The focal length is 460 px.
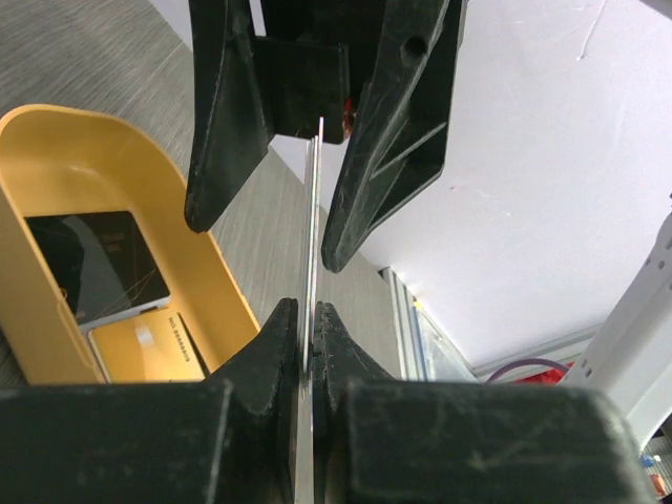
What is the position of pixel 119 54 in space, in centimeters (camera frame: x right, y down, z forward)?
(-15.6, -14.2, 31.6)

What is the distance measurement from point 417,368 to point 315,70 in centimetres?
42.7

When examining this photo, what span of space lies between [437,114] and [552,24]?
0.342 m

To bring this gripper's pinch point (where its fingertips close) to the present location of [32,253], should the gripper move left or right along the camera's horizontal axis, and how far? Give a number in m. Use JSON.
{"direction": "left", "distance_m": 0.092}

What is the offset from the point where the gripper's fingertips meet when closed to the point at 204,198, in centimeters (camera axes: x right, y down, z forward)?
(-4.3, -4.0, 3.3)

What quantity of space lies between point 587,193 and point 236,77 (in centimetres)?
51.9

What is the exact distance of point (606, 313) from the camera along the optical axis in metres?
0.706

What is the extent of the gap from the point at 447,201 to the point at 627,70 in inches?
8.69

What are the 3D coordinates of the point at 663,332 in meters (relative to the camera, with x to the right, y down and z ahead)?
(0.204, 0.050, 0.292)

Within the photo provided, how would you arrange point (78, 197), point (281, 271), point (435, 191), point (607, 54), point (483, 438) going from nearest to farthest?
point (483, 438)
point (78, 197)
point (281, 271)
point (607, 54)
point (435, 191)

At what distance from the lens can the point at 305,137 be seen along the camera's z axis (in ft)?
0.745

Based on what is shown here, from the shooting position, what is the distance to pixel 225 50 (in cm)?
17.3

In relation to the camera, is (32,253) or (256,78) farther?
(256,78)

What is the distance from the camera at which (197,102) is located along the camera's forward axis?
0.586ft

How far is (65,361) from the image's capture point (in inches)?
5.90

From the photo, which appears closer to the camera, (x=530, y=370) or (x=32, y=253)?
(x=32, y=253)

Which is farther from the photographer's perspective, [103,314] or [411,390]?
[103,314]

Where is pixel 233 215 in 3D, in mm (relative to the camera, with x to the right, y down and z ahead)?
(-81, -28, 353)

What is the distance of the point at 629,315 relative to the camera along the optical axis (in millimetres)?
310

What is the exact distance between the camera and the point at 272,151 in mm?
479

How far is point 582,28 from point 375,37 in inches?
14.35

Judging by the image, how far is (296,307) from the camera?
0.133 metres

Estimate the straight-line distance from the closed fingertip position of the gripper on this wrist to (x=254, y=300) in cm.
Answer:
18.3

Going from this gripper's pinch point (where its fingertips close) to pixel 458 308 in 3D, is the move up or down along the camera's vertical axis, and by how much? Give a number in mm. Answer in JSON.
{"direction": "down", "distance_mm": 67}

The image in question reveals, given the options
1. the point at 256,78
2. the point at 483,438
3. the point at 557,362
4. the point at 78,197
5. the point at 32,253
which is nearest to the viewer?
the point at 483,438

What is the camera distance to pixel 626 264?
0.643 m

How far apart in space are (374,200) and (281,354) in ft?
0.317
